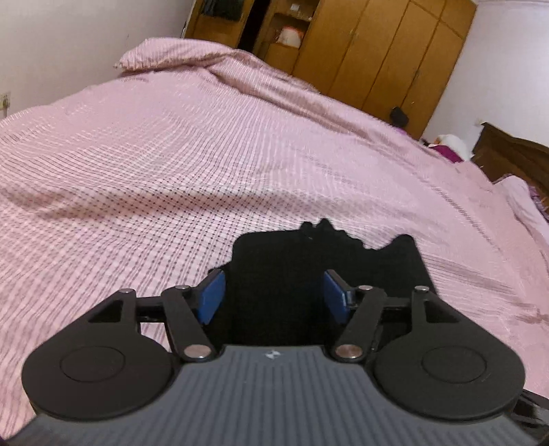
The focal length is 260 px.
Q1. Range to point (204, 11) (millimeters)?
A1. 2086 mm

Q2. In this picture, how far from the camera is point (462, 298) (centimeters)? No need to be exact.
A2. 31 cm

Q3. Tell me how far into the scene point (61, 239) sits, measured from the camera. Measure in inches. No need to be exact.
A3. 7 in

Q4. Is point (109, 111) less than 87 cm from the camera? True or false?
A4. True

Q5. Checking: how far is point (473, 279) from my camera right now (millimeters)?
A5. 364 mm

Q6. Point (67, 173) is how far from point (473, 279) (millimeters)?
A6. 649 mm

